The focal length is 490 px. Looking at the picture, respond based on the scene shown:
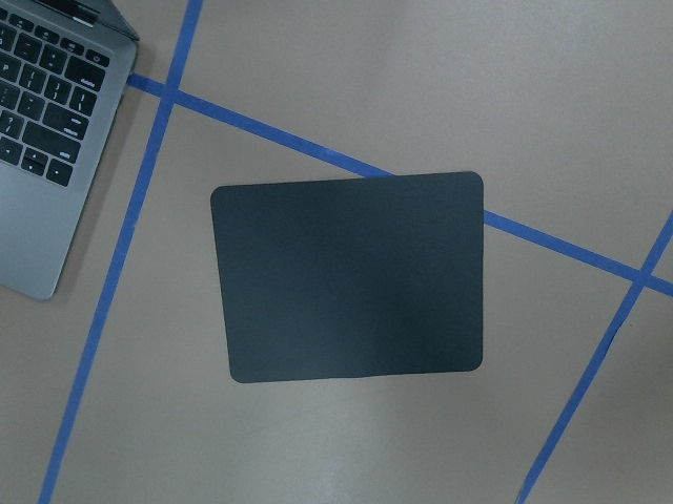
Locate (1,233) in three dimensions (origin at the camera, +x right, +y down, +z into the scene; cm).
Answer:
(-25.9, -1.3, 37.3)

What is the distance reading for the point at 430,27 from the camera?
0.347 metres

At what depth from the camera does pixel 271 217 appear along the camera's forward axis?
0.377 metres

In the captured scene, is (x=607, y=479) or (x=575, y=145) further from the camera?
(x=607, y=479)

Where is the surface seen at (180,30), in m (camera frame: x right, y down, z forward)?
(-0.112, -0.158, 0.348)

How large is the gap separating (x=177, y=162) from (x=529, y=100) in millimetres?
267

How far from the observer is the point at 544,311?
1.291 feet

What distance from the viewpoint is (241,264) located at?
385 mm

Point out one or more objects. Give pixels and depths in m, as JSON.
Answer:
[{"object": "laptop", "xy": [42, 138], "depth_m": 0.356}, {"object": "mat", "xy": [349, 275], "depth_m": 0.387}]

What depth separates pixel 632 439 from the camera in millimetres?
419

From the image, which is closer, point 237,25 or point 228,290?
point 237,25

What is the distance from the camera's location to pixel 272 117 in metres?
0.361

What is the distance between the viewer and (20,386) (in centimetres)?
40.8

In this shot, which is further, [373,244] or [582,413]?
[582,413]

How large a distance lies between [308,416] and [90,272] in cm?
21.4

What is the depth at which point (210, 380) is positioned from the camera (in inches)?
16.02

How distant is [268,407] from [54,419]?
0.185 meters

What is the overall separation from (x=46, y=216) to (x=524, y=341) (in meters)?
0.390
